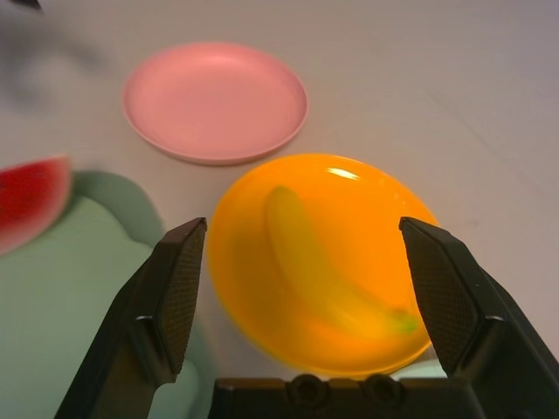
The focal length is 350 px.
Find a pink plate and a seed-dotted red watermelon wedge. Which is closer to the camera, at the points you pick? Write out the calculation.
Pink plate: at (210, 102), depth ≈ 36.8 cm
Seed-dotted red watermelon wedge: at (33, 188), depth ≈ 28.3 cm
Compare the depths: 28.3 < 36.8
Answer: seed-dotted red watermelon wedge
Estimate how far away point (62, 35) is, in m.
0.395
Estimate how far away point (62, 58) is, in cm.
37.4
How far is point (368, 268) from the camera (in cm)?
28.5
